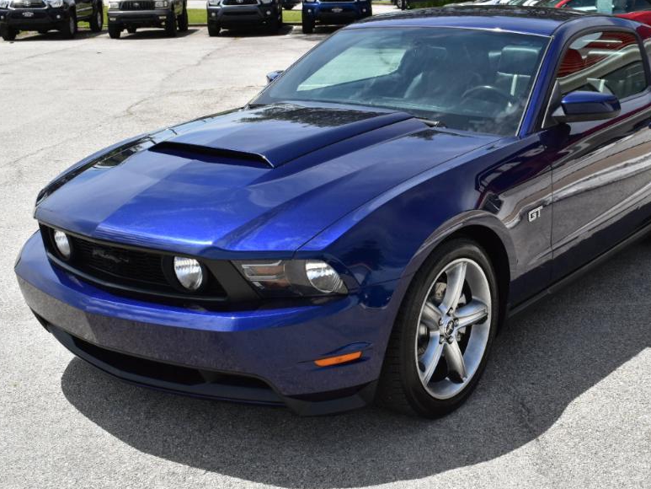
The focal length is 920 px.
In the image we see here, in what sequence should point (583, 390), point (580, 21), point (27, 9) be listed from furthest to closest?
point (27, 9) > point (580, 21) > point (583, 390)

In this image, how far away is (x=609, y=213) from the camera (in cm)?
464

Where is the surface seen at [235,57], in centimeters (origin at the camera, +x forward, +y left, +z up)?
(1872, 182, 377)

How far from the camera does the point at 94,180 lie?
386 cm

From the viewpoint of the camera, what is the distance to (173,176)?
366cm

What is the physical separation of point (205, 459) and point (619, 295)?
267 cm

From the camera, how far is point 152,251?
10.7 feet

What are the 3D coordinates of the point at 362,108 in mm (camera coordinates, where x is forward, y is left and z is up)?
(4471, -180, 660)

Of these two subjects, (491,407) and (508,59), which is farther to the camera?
(508,59)

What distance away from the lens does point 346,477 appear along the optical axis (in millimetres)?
3252

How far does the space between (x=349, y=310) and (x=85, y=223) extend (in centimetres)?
107

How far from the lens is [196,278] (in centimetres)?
325

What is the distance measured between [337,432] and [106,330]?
95cm

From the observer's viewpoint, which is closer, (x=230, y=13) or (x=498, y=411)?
(x=498, y=411)

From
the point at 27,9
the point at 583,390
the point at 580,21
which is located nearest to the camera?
the point at 583,390

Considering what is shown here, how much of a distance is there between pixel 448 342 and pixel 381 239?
634mm

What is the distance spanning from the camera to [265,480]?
128 inches

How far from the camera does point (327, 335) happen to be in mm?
3121

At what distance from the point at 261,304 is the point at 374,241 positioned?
1.46 ft

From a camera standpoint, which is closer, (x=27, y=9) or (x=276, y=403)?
(x=276, y=403)

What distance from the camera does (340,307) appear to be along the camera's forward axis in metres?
3.12

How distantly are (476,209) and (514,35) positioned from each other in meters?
1.35

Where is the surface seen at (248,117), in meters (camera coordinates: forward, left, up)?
(4.45, 0.37, 0.61)
